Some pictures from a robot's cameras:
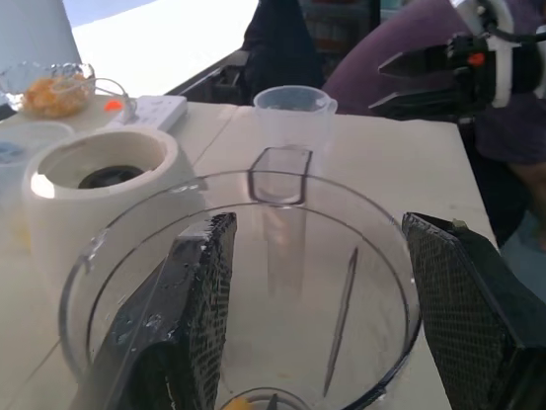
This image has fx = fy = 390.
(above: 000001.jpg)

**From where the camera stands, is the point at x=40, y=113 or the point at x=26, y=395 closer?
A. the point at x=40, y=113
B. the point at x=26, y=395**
B

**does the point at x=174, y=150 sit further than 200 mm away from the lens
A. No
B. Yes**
B

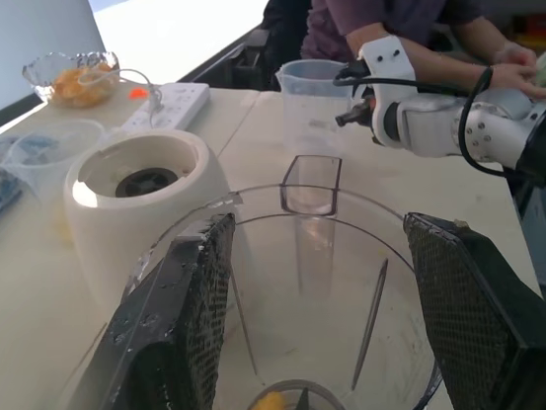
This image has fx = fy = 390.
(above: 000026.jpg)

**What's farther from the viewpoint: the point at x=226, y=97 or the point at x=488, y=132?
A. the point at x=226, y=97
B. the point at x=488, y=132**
A

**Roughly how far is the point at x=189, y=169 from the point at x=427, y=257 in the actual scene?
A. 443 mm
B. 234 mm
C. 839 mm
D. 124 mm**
B

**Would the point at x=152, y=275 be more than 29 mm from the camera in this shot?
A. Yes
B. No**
A

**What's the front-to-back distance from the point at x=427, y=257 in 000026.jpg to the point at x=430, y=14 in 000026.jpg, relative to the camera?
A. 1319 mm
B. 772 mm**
B

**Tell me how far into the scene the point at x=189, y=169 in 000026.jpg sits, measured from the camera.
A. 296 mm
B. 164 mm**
A

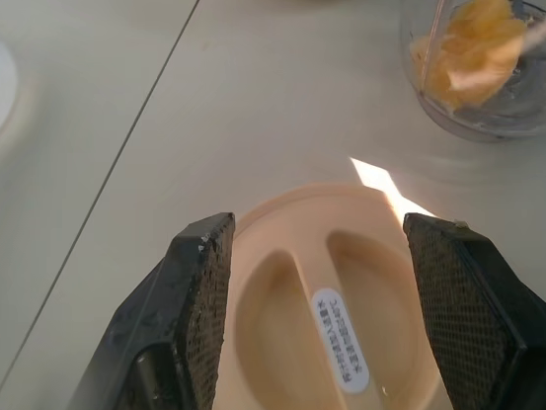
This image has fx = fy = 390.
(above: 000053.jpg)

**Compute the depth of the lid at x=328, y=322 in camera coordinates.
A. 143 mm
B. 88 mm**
A

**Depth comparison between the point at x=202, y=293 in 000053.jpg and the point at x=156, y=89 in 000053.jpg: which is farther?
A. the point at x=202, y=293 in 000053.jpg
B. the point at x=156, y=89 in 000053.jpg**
B

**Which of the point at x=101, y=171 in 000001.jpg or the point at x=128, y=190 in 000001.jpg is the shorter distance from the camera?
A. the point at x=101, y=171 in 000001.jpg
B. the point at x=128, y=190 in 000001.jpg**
B

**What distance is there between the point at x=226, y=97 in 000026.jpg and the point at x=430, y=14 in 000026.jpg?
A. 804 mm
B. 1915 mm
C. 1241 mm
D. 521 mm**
D

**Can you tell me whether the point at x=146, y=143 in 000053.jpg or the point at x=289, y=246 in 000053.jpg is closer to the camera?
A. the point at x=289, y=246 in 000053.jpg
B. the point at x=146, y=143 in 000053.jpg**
A

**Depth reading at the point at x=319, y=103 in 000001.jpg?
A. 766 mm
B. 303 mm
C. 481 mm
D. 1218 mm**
C

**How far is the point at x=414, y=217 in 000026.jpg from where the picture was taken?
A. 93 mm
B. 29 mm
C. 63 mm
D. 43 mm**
A

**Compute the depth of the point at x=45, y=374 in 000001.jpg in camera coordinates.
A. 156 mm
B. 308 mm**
B

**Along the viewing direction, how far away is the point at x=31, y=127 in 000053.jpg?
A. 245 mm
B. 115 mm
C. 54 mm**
A

